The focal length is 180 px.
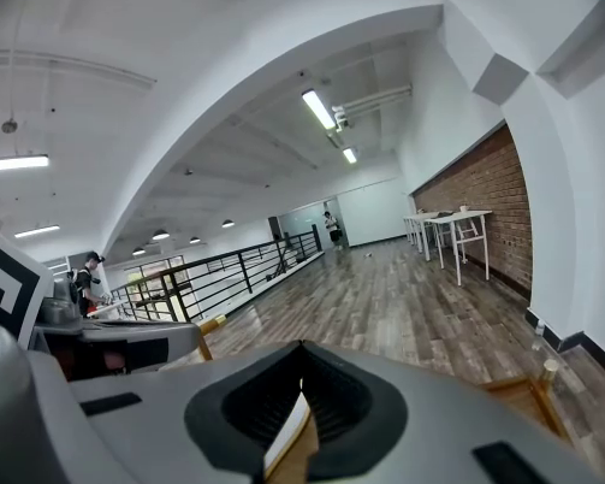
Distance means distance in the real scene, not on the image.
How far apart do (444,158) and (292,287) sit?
10.835ft

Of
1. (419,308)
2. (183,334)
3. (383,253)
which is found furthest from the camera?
(383,253)

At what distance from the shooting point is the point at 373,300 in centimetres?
198.0

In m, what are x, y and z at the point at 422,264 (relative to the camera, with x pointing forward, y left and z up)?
(2.640, -1.966, -0.344)

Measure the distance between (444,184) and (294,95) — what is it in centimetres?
281.0

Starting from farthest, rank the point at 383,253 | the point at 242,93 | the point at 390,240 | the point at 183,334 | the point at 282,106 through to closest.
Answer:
the point at 390,240, the point at 383,253, the point at 282,106, the point at 242,93, the point at 183,334

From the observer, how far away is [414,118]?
256.7cm

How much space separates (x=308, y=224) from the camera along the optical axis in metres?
5.046

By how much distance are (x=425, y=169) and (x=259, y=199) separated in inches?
162.85

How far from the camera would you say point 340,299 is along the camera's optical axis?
90.76 inches

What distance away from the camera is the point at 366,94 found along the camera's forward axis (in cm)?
265.2

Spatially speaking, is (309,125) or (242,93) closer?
(242,93)

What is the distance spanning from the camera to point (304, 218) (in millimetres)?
5038

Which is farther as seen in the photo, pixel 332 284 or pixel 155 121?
pixel 332 284

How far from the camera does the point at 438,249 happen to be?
3.126 meters

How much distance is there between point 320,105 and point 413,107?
1.588m

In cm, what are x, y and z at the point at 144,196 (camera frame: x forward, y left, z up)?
(213.9, 228.9, 69.0)

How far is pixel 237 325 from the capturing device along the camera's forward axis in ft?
7.351

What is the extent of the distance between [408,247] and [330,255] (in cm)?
204.4

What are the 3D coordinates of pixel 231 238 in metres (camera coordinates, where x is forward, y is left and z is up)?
(4.718, 1.912, 0.092)

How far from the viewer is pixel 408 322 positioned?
1354mm

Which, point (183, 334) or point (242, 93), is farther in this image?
point (242, 93)

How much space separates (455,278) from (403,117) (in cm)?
332.2
